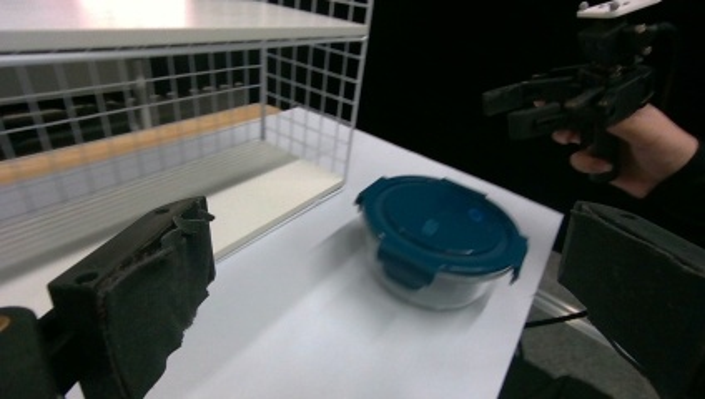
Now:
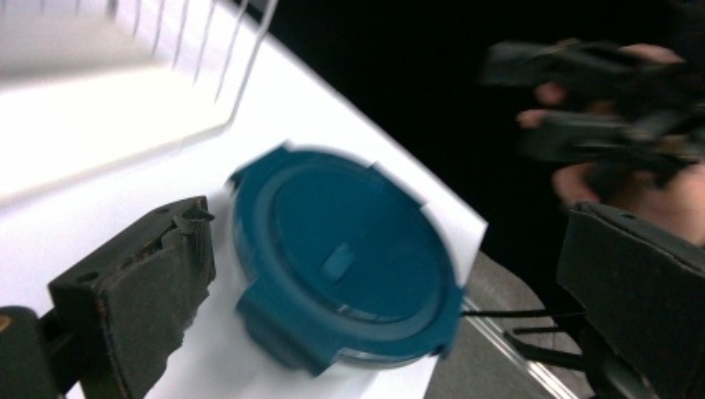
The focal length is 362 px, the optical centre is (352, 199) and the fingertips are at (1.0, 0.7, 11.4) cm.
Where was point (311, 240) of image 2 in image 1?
[412, 215]
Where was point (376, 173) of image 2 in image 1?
[446, 182]
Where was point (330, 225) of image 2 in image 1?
[421, 207]
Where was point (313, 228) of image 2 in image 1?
[411, 209]
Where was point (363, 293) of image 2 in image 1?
[451, 240]
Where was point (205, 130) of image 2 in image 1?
[329, 188]
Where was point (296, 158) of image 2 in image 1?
[393, 182]
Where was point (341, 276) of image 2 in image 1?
[434, 234]
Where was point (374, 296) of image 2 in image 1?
[459, 241]
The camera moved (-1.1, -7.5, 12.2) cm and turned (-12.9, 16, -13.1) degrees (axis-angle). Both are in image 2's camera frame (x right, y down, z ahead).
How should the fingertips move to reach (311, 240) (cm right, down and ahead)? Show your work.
In image 1: (412, 215)
Lens distortion: small
With the camera's turn undone = (412, 215) rotated by (12.9, -16, 13.1) degrees = (315, 135)
Shift in y = 135 − 240 = -105 px
Pixels from centre = 135 − 199 = -64 px
Depth = (focal length × move down − pixels from centre × move ahead) / shift = (362 × (-7.5) − (-64) × 12.2) / (-105) = (-2715 − (-780.8)) / (-105) = -1934.2 / (-105) = 18.4 cm
Right of the camera = (x − centre x) × depth / focal length = (311 − 352) × 18.4 / 362 = -2.1 cm
Down from the camera = (y − centre y) × depth / focal length = (240 − 199) × 18.4 / 362 = 2.1 cm
From the fingertips = (right, down, depth) − fingertips = (-2.1, 2.1, 18.4) − (1.0, 0.7, 11.4) = (-3.1, 1.4, 7.0) cm
Between the fingers? no
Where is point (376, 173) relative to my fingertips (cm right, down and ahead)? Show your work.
In image 1: (446, 182)
Lens distortion: small
With the camera's turn undone = (446, 182) rotated by (12.9, -16, 13.1) degrees = (355, 111)
Shift in y = 111 − 173 = -62 px
Pixels from centre = 111 − 199 = -88 px
Depth = (focal length × move down − pixels from centre × move ahead) / shift = (362 × (-7.5) − (-88) × 12.2) / (-62) = (-2715 − (-1073.6)) / (-62) = -1641.4 / (-62) = 26.5 cm
Right of the camera = (x − centre x) × depth / focal length = (376 − 352) × 26.5 / 362 = 1.8 cm
Down from the camera = (y − centre y) × depth / focal length = (173 − 199) × 26.5 / 362 = -1.9 cm
From the fingertips = (right, down, depth) − fingertips = (1.8, -1.9, 26.5) − (1.0, 0.7, 11.4) = (0.8, -2.6, 15.1) cm
Between the fingers? no
